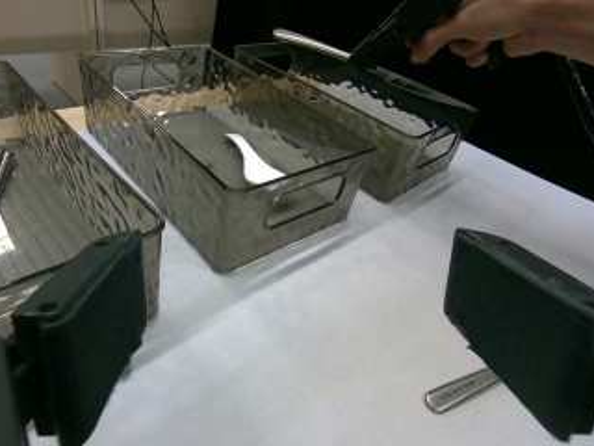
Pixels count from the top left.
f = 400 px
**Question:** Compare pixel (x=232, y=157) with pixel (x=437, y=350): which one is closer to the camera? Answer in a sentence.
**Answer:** From the camera's viewpoint, the closer of pixel (x=232, y=157) and pixel (x=437, y=350) is pixel (x=437, y=350).

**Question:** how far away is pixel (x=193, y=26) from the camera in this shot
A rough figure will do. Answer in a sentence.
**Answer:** The distance from the camera to pixel (x=193, y=26) is 148 cm.

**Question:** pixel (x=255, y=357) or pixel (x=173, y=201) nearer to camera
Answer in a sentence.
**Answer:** Out of pixel (x=255, y=357) and pixel (x=173, y=201), closest to the camera is pixel (x=255, y=357).

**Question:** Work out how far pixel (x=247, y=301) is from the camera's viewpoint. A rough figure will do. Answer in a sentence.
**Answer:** The distance from the camera to pixel (x=247, y=301) comes out to 28 cm.

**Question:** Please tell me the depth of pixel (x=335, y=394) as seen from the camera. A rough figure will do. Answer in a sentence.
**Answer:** The range from the camera to pixel (x=335, y=394) is 24 cm.

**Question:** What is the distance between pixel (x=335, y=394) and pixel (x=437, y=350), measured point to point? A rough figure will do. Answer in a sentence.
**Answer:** In the real scene, pixel (x=335, y=394) and pixel (x=437, y=350) are separated by 9 cm, point to point.

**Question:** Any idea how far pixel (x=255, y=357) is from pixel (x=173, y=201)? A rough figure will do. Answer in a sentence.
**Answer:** distance from pixel (x=255, y=357) to pixel (x=173, y=201) is roughly 14 cm

